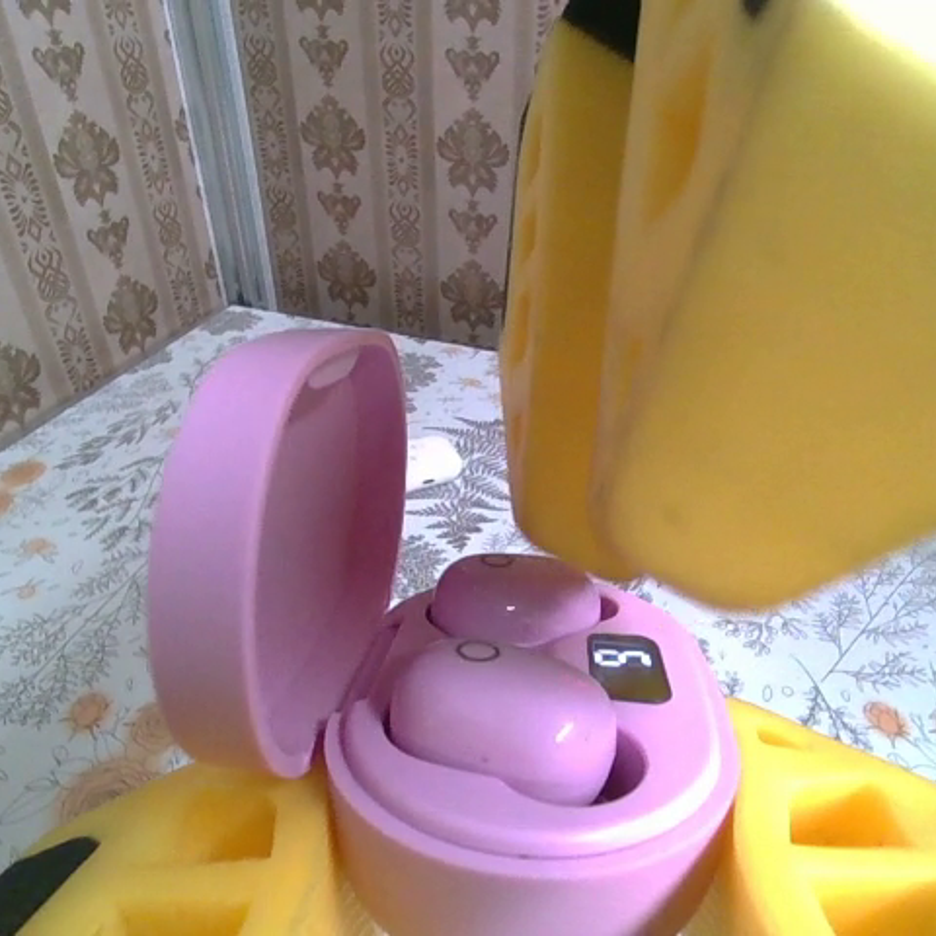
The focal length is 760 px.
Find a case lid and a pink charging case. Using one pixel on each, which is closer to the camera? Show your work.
Case lid: pixel (258, 472), depth ≈ 5.3 cm
Pink charging case: pixel (283, 648), depth ≈ 7.4 cm
Depths: 5.3 < 7.4
Closer to the camera: case lid
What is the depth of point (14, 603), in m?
0.432
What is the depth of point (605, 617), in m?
0.097
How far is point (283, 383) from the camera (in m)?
0.058
